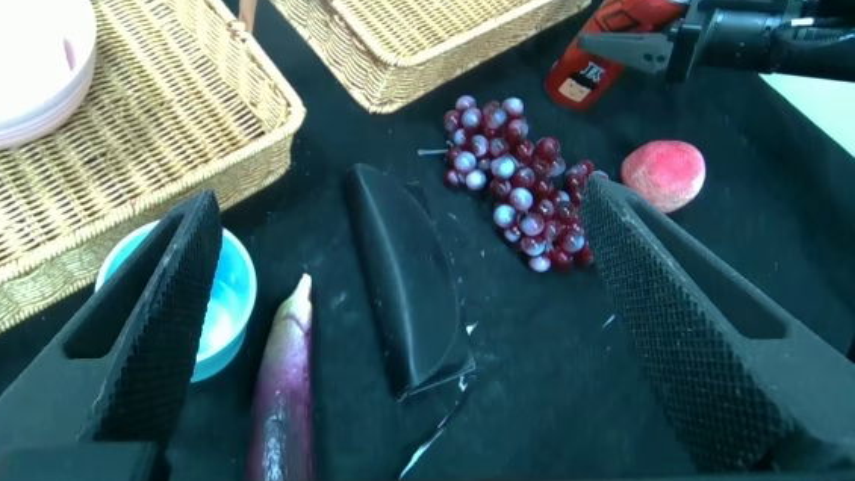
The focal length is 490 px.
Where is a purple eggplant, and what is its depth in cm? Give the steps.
Position in the image: (282, 442)
Edges: (258, 378), (309, 378)
Span in pixels = 309 - 258 = 51 px
Actual span: about 3.2 cm
Depth = focal length * actual span / span in pixels = 490 * 3.2 / 51 = 30.7 cm
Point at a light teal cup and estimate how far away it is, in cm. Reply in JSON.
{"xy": [235, 280], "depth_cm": 26.9}
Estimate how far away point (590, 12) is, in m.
0.619
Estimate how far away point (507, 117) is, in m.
0.415
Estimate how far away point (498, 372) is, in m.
0.374
